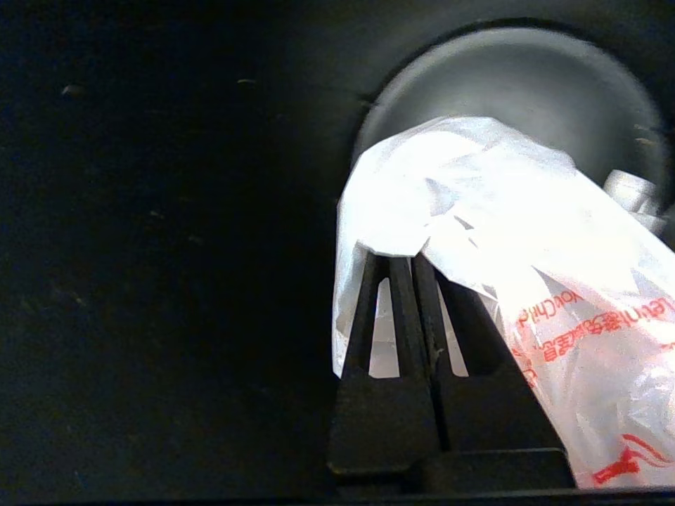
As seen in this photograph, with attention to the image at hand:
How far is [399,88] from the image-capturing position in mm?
286

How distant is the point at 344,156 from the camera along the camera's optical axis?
29.8 centimetres

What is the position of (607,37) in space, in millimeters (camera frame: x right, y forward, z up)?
(151, 249, 121)

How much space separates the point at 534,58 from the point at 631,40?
0.171 ft

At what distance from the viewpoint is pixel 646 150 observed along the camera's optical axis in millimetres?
262

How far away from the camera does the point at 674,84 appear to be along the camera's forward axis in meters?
0.248

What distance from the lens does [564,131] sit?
271mm

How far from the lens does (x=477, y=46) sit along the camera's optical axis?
0.879 ft

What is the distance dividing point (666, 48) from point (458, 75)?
0.113 meters

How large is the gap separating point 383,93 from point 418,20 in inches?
1.78

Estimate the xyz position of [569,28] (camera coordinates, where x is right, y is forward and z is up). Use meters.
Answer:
(0.131, 0.253, 0.127)

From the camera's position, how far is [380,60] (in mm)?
282

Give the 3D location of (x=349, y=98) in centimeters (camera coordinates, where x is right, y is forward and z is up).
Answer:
(0.8, 29.2, 9.8)

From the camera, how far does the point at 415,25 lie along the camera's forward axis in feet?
0.890

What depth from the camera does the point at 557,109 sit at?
0.267 meters
